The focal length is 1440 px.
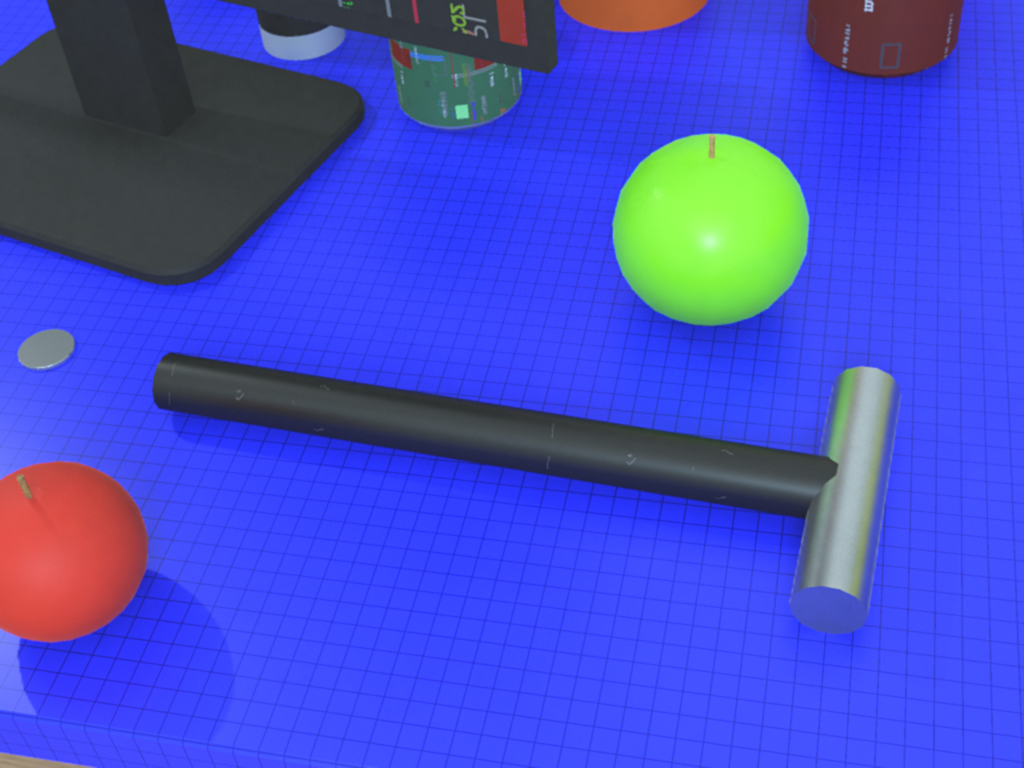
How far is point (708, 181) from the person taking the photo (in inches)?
22.71

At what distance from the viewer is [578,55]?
788 mm

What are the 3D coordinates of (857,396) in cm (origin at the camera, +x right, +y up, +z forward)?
(13.3, -0.5, 55.2)

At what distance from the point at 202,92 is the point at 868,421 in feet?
1.364

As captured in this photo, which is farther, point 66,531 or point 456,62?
point 456,62

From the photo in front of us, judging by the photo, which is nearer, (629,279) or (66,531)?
(66,531)

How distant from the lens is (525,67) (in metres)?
0.584

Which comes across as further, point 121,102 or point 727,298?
point 121,102

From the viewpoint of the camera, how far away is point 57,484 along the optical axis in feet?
1.663

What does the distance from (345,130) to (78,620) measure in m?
0.326

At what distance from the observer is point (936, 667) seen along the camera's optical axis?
49.5 cm

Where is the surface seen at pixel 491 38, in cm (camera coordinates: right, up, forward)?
(-0.8, 14.0, 58.2)

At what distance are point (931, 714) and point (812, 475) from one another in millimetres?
95

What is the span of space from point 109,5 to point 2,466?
240mm

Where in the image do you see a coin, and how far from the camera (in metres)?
(46, 349), 0.646 metres

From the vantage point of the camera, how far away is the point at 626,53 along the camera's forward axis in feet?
2.577

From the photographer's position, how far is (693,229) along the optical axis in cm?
57.3

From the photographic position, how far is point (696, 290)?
583mm
